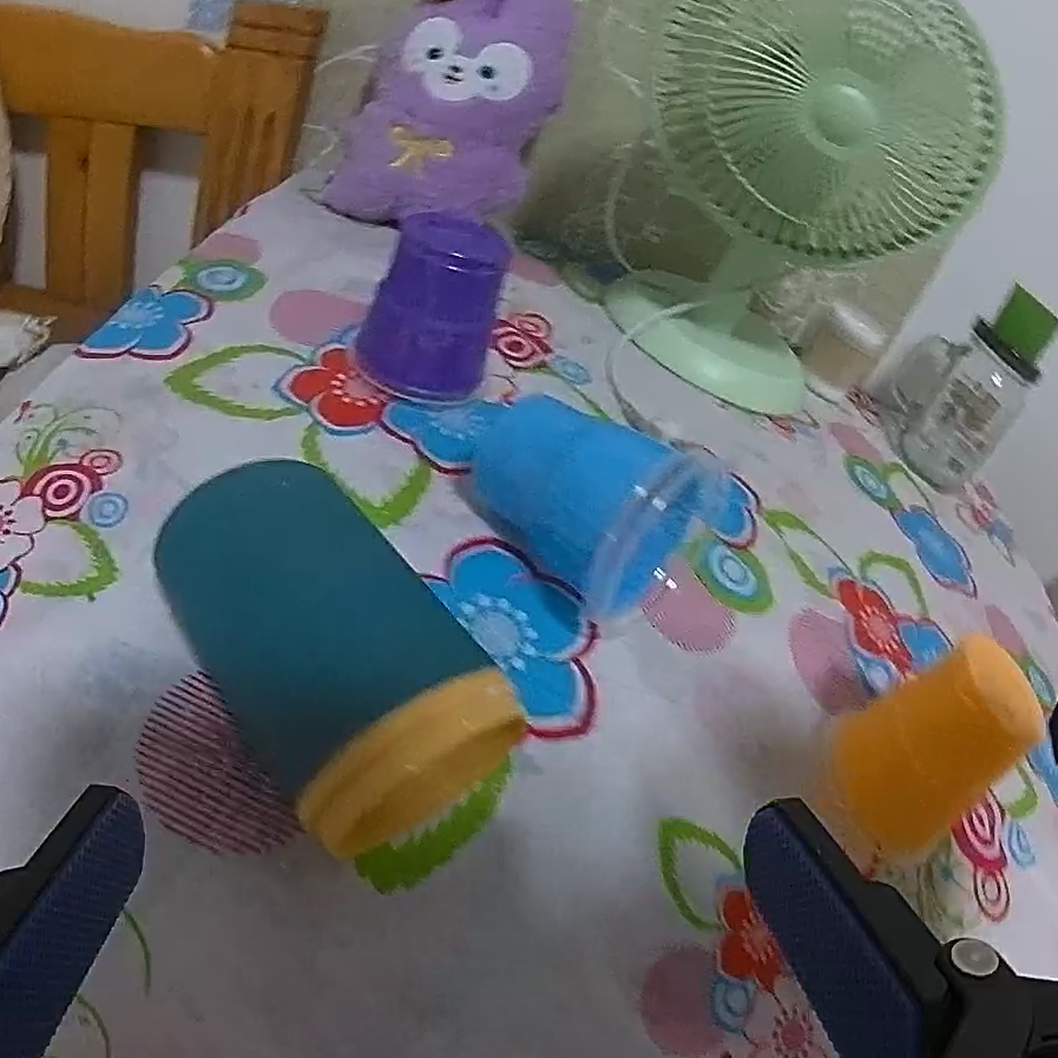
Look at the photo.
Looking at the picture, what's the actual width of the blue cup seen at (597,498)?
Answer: Somewhere near 0.061 meters.
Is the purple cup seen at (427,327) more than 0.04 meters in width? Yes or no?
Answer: yes
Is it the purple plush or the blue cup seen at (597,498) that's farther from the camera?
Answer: That's the purple plush.
